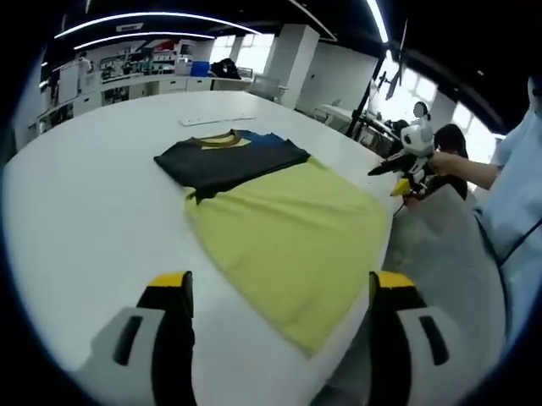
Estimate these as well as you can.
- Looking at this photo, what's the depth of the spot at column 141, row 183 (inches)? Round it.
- 9 inches
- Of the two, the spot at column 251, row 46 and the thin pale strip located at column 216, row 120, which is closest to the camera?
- the thin pale strip located at column 216, row 120
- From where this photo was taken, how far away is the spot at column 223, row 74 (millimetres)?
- 2253 millimetres
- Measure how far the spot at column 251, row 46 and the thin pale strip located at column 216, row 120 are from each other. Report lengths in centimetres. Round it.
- 589 centimetres
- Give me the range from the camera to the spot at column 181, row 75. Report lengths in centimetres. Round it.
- 184 centimetres
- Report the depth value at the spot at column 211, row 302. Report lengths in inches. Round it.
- 6 inches
